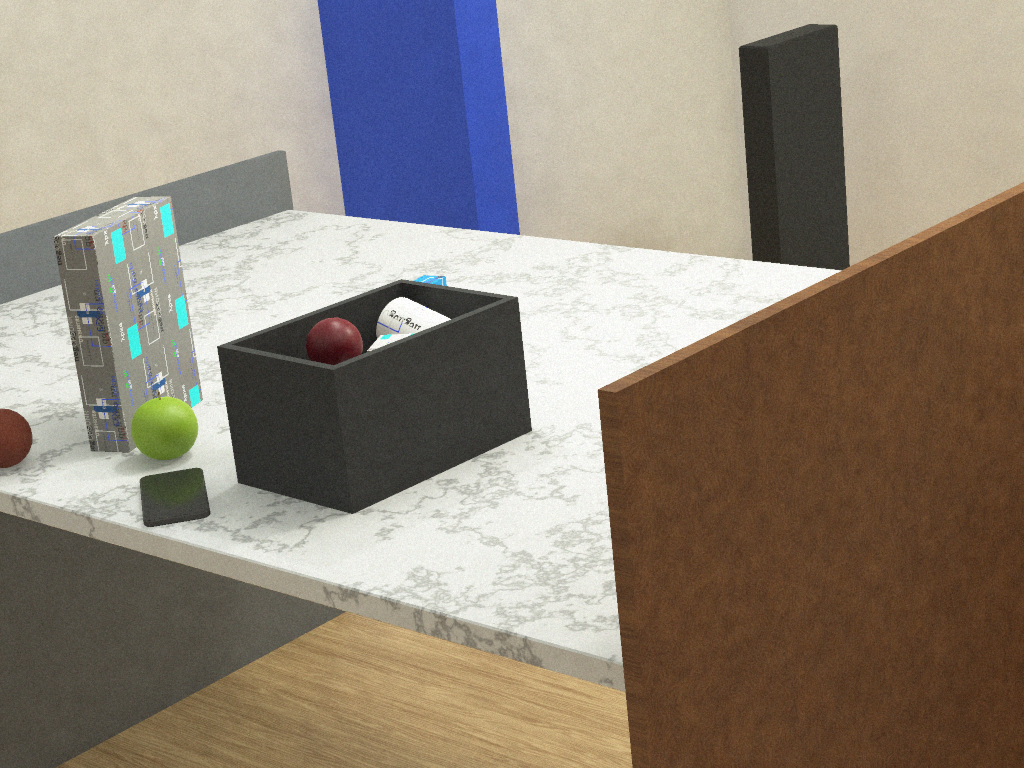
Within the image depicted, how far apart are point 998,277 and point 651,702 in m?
0.701

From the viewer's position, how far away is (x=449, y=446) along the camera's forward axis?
2354 millimetres

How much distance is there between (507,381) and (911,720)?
2.009ft

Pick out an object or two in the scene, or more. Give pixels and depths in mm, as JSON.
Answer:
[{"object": "phone", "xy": [174, 497], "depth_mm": 2339}]

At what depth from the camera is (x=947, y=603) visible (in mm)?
2234

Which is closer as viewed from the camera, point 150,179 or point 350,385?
point 350,385

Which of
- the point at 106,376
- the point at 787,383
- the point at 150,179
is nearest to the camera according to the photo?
the point at 787,383

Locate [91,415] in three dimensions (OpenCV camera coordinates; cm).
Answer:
(-52.8, 4.0, 253.3)

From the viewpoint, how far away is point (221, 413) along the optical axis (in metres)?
2.645

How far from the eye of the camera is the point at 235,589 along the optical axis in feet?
12.421

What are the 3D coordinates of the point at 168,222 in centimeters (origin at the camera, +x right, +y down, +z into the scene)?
(-44.5, -20.9, 261.5)

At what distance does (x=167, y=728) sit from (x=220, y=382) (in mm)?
1067

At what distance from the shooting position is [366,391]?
224.3 cm

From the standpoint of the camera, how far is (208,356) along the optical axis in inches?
114.19

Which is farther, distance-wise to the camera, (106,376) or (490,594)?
(106,376)

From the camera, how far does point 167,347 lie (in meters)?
2.617

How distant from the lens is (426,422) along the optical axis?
7.612 feet

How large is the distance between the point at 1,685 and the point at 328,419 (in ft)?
4.680
